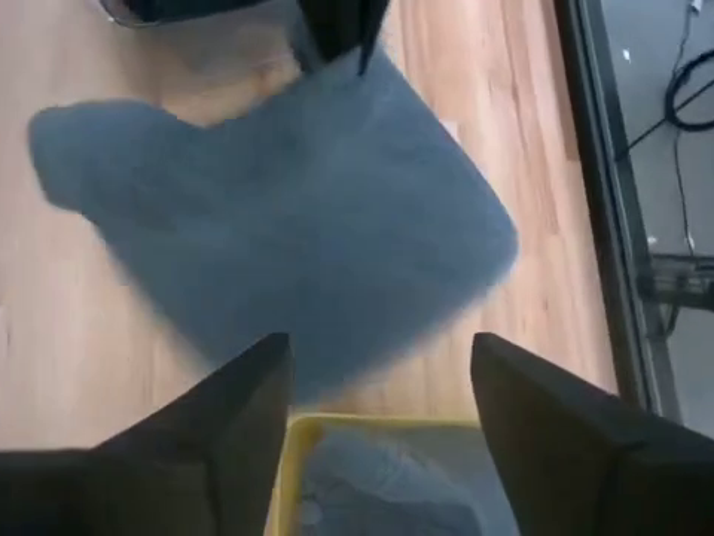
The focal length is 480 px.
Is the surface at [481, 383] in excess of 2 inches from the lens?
Yep.
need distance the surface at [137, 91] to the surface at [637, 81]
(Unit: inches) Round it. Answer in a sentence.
I get 76 inches.
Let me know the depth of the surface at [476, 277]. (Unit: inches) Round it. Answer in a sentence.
It's roughly 8 inches from the lens.
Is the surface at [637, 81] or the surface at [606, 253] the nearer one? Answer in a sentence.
That's the surface at [606, 253].
